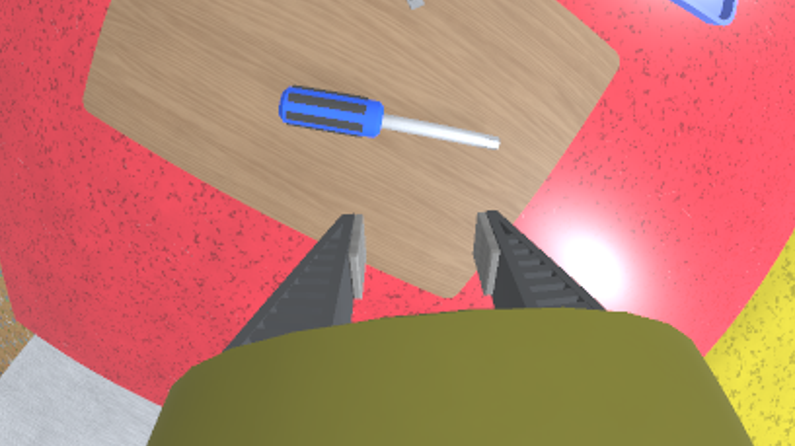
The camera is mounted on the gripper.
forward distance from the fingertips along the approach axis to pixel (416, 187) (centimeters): 13.3
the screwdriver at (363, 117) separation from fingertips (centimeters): 11.6
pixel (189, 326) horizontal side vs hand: left
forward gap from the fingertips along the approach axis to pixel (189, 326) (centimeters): 11.6
